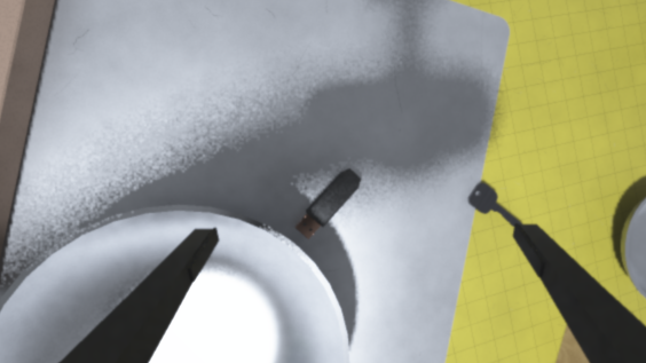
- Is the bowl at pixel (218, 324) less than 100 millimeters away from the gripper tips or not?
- No.
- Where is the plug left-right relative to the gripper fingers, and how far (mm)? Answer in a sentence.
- The sideways correction needed to align the end effector with the plug is 23 millimeters to the left.
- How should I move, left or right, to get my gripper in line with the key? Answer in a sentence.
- Horizontally, the key is offset from the gripper to the right.
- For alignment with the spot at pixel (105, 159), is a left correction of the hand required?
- Yes.
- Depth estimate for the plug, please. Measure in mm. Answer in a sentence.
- Looking through the camera, the plug is about 242 millimeters away.
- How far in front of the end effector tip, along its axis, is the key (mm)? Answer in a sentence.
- The forward offset of the key from the gripper's fingertips along the tool axis is 132 millimeters.
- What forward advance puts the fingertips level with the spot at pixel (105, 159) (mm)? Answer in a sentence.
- The forward offset of the spot at pixel (105, 159) from the gripper's fingertips along the tool axis is 101 millimeters.
